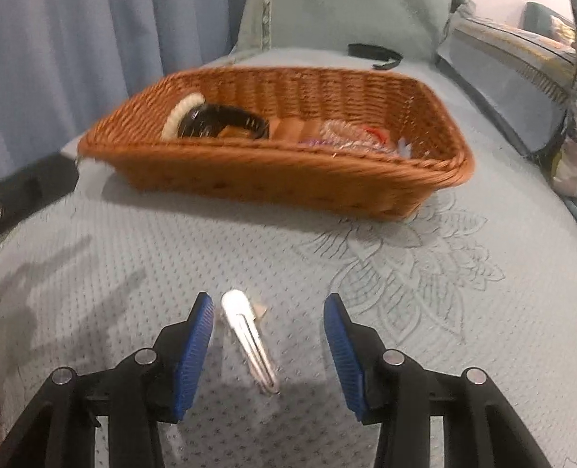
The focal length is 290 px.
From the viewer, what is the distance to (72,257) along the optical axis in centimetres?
17.8

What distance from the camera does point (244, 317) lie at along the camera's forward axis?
0.141m

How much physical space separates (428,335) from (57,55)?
0.733 m

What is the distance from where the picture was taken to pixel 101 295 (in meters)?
0.156

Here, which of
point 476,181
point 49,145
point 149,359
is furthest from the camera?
point 49,145

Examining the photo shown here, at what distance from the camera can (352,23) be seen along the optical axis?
0.822 meters

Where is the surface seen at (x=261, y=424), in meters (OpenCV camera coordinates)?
(-0.011, 0.085, 0.109)

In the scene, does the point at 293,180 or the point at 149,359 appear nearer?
the point at 149,359

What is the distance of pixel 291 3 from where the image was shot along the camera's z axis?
2.716 feet

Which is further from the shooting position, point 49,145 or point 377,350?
point 49,145

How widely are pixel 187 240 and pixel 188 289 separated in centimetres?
4.1

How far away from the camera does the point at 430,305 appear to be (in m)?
0.151

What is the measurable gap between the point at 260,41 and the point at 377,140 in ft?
3.062

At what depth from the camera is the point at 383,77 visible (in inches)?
10.33

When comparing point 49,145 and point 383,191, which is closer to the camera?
point 383,191

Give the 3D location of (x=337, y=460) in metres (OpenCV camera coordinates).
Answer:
(0.023, 0.097, 0.096)

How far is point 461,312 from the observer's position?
5.77 inches

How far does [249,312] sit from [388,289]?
0.262 feet

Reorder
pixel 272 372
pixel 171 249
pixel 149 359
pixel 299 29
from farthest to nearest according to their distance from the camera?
pixel 299 29
pixel 171 249
pixel 272 372
pixel 149 359

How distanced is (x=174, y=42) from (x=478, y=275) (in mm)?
892

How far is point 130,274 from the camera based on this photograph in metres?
0.169

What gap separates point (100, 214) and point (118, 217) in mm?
24

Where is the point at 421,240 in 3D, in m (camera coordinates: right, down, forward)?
(0.093, 0.004, 0.188)
